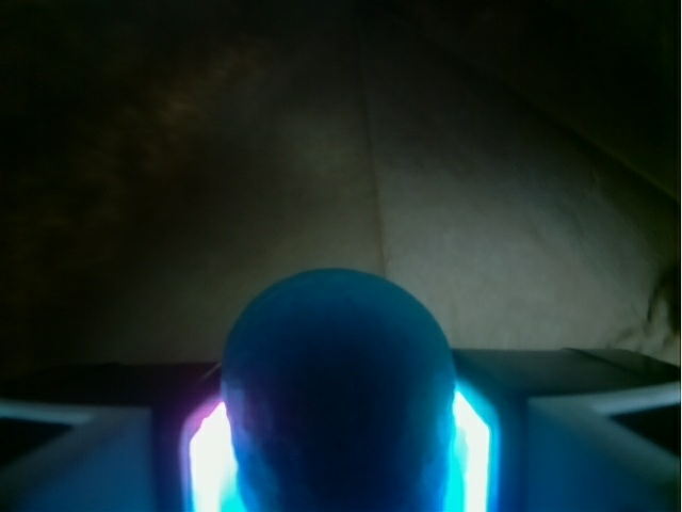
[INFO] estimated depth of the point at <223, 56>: 3.1 inches.
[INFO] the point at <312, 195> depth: 3.3 inches.
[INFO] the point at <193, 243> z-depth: 3.2 inches.
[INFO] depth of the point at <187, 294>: 3.2 inches.
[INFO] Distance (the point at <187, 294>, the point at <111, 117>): 1.7 inches.
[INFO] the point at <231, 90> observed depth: 3.1 inches.
